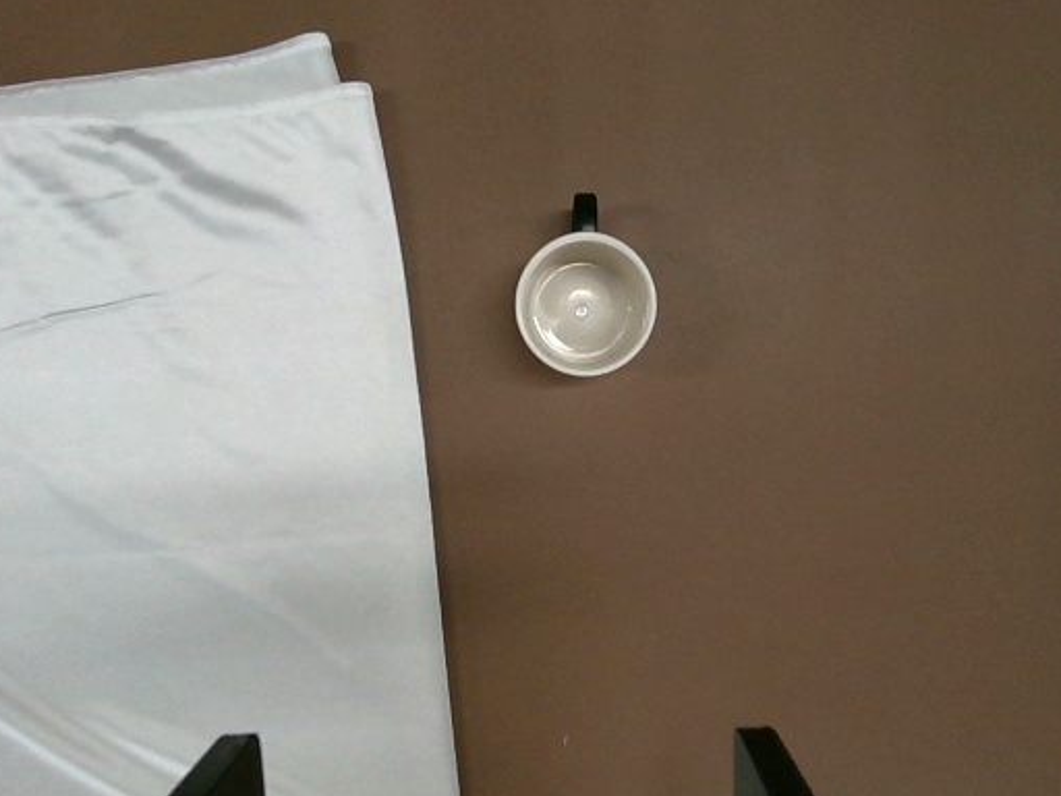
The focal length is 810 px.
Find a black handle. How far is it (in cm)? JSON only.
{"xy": [583, 204], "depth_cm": 57.6}
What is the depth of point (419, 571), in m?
0.644
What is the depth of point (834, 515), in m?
0.635
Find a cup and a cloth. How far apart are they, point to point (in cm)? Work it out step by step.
Cup: at (587, 287), depth: about 61.2 cm
Cloth: at (160, 531), depth: about 64.1 cm
Offset in the image plane: about 39.1 cm
Depth offset = 64.1 - 61.2 = 2.9 cm
Straight-line distance = sqrt(offset in the image plane^2 + depth offset^2) = sqrt(39.1^2 + 2.9^2) = 39.2 cm
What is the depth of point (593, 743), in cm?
66.1
